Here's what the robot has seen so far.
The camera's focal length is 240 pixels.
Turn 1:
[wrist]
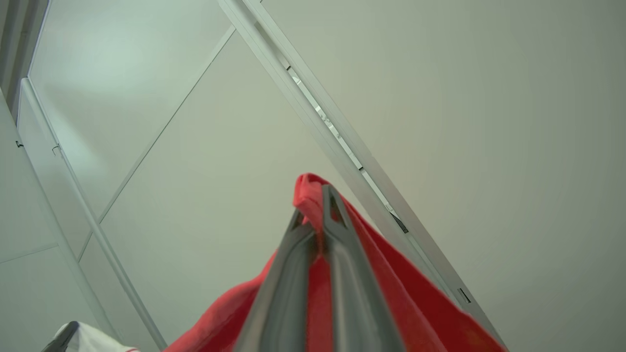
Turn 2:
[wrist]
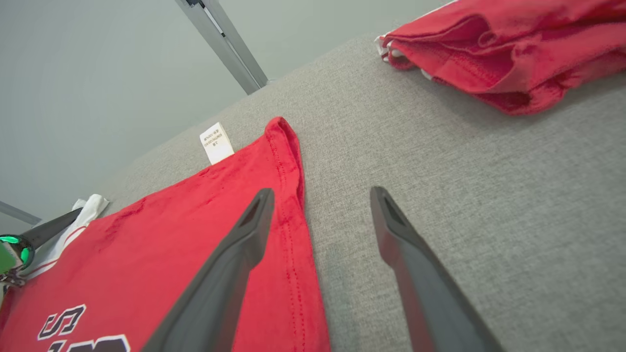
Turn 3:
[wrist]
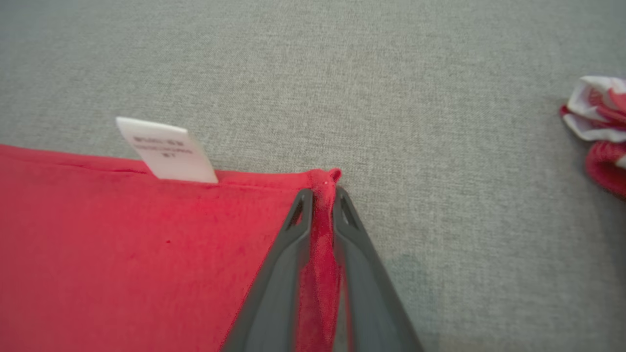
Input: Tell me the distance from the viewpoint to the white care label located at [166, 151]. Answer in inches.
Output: 3.5
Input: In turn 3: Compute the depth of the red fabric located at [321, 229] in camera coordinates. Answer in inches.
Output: 3.7
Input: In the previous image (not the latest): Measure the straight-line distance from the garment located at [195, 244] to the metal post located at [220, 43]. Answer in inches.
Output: 22.0
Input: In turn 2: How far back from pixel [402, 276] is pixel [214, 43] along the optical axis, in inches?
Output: 19.9
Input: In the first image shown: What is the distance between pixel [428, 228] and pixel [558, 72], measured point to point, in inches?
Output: 13.1
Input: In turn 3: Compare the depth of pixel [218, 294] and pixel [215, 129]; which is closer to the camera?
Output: pixel [218, 294]
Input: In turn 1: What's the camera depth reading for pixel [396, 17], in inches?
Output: 17.7
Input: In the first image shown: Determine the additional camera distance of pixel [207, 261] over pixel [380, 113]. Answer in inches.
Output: 8.2
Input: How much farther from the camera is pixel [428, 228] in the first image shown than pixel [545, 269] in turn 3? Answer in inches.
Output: 15.2
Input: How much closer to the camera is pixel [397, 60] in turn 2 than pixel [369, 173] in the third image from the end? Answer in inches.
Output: 11.5
